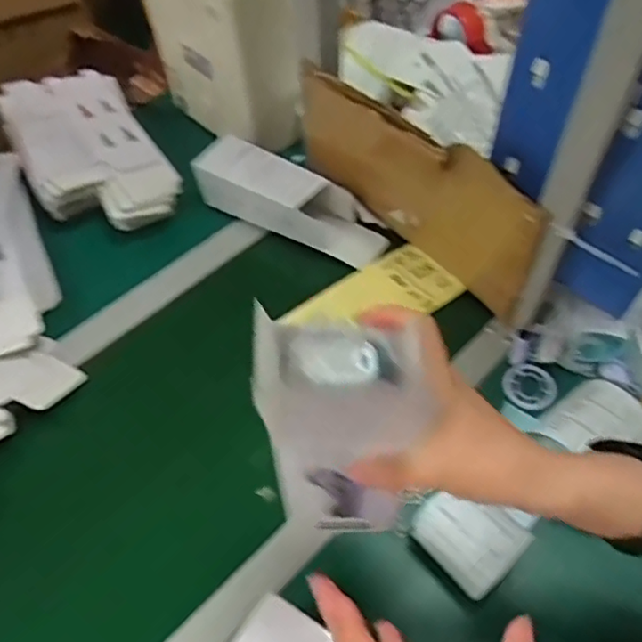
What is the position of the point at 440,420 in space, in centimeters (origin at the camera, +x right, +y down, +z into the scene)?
(6.1, 5.1, 29.4)

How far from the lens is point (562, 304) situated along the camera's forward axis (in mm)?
657

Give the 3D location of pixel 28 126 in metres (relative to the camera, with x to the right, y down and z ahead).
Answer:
(-0.380, -0.254, 0.858)

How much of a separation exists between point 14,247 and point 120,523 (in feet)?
1.176

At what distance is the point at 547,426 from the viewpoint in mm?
565

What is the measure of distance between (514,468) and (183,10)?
27.74 inches

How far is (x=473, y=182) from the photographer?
1.991 ft

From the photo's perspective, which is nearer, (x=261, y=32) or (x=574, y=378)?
(x=574, y=378)

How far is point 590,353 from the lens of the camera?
0.663 metres

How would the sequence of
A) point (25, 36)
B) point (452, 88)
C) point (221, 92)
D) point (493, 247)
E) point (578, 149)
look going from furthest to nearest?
point (25, 36) → point (221, 92) → point (452, 88) → point (493, 247) → point (578, 149)

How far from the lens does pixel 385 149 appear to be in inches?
26.82

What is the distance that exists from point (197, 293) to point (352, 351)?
19.32 inches

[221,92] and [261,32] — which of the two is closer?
[261,32]

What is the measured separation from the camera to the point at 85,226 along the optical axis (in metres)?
0.831

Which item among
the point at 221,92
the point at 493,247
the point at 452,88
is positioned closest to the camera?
the point at 493,247

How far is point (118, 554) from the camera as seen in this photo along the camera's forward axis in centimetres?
77.9

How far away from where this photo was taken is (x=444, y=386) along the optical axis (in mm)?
299

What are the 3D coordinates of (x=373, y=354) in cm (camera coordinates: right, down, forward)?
(3.0, 1.9, 32.4)

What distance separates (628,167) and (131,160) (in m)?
0.597

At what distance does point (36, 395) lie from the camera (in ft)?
2.187

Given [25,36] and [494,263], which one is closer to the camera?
[494,263]

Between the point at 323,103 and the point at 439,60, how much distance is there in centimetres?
17.1

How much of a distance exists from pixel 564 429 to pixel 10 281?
0.616 meters
